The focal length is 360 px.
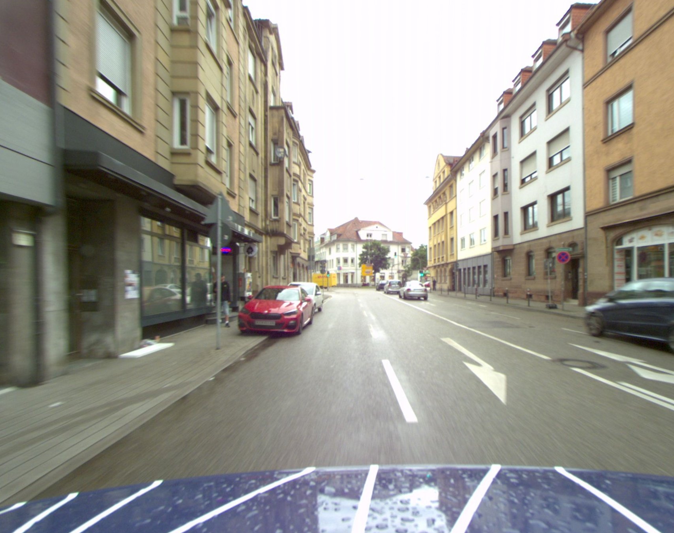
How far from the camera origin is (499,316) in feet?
49.7

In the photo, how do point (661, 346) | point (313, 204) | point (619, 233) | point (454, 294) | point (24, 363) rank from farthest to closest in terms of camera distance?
point (313, 204) → point (454, 294) → point (619, 233) → point (661, 346) → point (24, 363)

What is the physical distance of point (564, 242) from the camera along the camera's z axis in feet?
63.4

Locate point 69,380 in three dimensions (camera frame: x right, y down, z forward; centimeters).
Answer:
(-448, 196, 660)

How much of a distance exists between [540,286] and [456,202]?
20.9 meters

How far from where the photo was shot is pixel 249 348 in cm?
918

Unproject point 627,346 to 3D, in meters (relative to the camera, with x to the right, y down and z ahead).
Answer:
(6.91, 1.89, 7.74)

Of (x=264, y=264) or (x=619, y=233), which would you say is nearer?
(x=619, y=233)

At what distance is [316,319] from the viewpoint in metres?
16.2

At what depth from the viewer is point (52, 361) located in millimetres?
6166

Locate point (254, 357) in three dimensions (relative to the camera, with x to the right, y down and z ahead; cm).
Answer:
(-182, 209, 839)

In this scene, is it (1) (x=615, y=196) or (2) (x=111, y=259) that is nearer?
(2) (x=111, y=259)

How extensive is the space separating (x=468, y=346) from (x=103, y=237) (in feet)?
26.7

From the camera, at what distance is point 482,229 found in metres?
32.4

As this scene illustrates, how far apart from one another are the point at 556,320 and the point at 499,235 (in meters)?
15.0

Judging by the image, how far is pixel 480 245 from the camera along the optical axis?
3272cm

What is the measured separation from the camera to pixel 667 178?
12.6 m

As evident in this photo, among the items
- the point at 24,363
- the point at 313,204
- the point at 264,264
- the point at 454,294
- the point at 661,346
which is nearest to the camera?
the point at 24,363

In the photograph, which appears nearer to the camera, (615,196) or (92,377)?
(92,377)

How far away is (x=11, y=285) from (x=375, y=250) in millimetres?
71656

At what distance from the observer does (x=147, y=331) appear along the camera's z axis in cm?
928

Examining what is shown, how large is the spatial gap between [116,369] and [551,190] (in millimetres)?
22695

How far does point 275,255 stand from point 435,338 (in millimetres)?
15333
